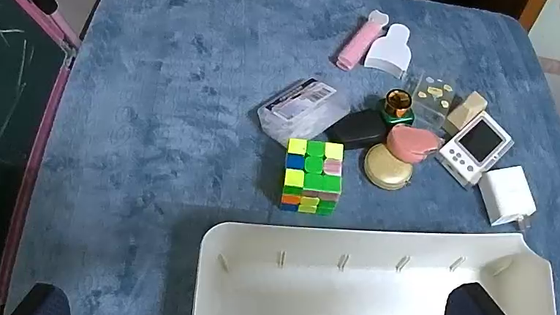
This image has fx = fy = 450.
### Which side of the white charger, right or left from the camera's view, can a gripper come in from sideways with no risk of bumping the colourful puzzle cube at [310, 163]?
Right

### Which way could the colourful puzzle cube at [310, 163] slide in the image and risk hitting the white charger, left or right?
Right

